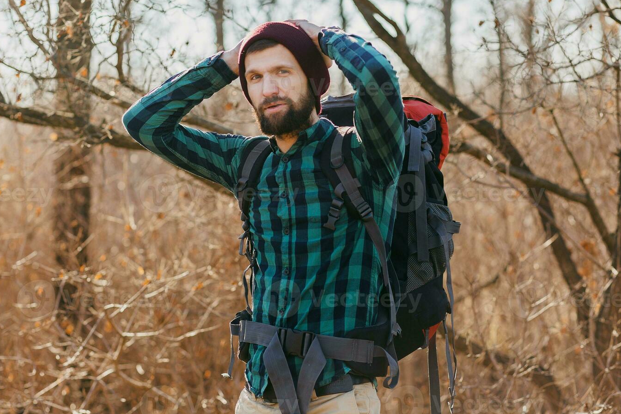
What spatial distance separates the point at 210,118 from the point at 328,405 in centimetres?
402

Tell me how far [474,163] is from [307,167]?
5442 millimetres

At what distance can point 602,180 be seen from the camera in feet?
24.3

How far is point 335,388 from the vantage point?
7.94ft

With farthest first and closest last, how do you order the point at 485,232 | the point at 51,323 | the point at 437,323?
the point at 485,232, the point at 51,323, the point at 437,323

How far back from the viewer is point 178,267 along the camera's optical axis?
6.33m

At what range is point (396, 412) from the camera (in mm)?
8406

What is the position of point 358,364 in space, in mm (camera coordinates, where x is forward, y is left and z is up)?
(2432, -172, -560)

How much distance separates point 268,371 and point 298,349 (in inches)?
5.2

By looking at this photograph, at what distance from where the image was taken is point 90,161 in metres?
8.60

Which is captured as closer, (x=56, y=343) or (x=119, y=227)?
(x=56, y=343)

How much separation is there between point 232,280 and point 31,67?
2.50 meters

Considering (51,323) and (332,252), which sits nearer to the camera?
(332,252)

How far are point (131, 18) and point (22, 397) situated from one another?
3421 millimetres

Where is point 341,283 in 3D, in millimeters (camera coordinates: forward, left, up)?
(2503, -113, -278)

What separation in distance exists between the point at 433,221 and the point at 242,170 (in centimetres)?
78

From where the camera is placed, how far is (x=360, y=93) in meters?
2.35

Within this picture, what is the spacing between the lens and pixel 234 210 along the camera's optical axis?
6.50 meters

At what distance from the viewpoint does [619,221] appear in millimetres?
5441

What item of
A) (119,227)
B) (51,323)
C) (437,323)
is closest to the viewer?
(437,323)

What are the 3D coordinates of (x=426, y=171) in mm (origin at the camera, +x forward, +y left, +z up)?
(2715, -460, 141)

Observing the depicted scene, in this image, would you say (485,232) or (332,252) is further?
(485,232)

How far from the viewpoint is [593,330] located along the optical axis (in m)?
5.68
